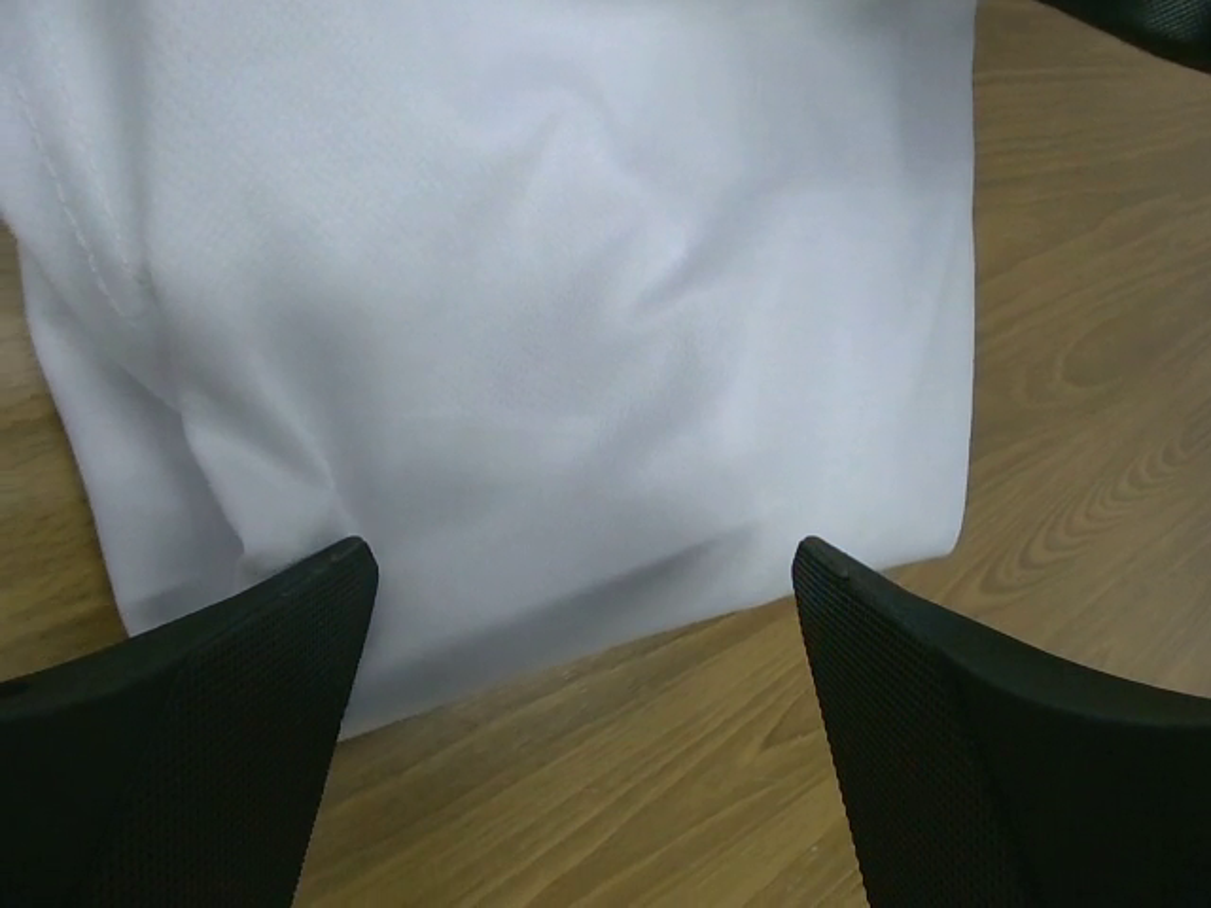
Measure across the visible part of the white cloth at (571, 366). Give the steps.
Real size ≈ 22.9 cm
Edges: (44, 366), (969, 366)
Size in pixels = 969 - 44 = 925 px
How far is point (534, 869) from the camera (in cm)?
18.7
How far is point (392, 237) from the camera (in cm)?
13.6
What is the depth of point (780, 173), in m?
0.182
